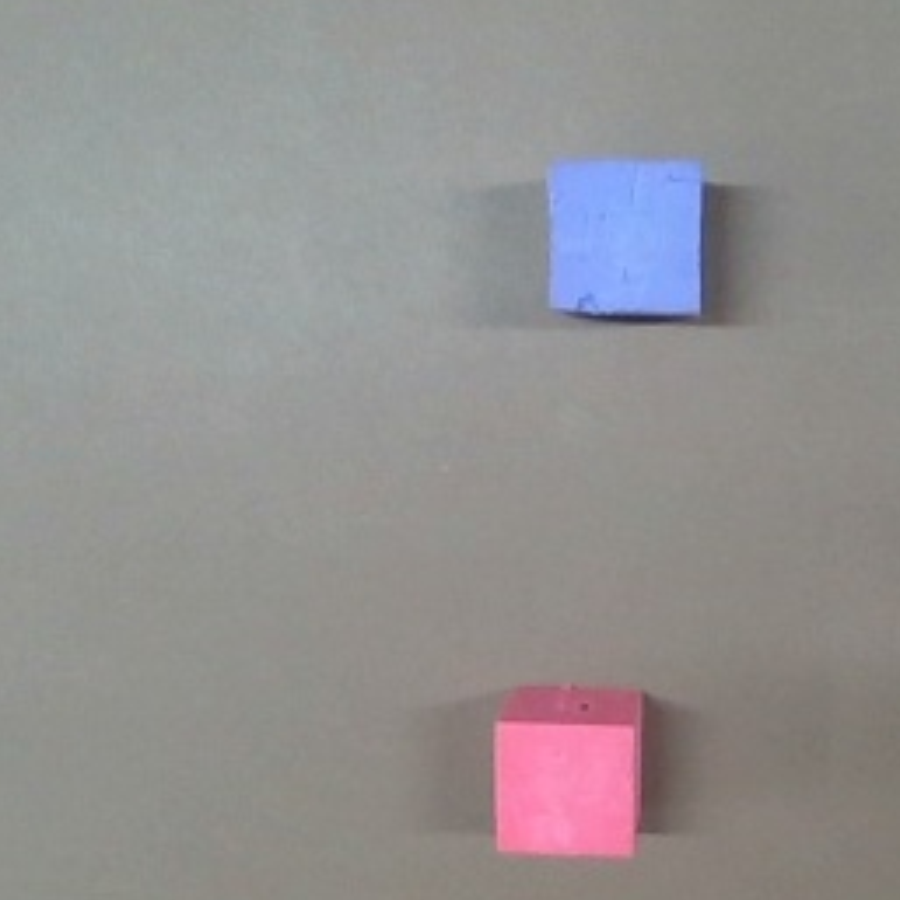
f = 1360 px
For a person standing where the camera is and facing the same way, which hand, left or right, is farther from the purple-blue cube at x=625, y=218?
left
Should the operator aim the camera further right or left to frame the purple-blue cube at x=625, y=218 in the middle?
right
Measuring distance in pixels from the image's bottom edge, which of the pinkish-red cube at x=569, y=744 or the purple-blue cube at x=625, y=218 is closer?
the pinkish-red cube
